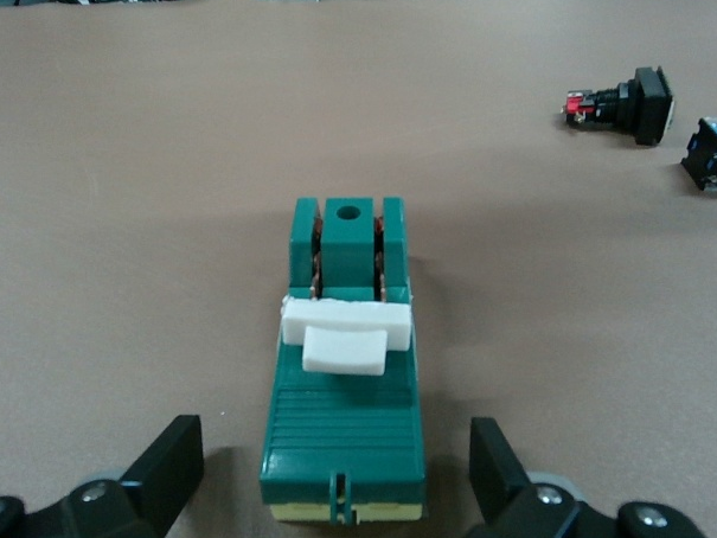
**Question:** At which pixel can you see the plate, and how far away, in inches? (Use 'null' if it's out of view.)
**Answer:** null

**Question:** Point to the white lever. (Use 'null' if it's out of view.)
**Answer:** x=345, y=333

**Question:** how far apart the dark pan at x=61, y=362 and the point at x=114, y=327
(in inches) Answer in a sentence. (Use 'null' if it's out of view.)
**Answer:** null

**Question:** distance between the point at x=140, y=20 and the load switch at x=345, y=367? (in inches) Tell me briefly. (Use 'null' if it's out of view.)
**Answer:** Just about 22.7 in.

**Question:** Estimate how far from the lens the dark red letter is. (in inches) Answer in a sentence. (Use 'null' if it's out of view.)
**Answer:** null

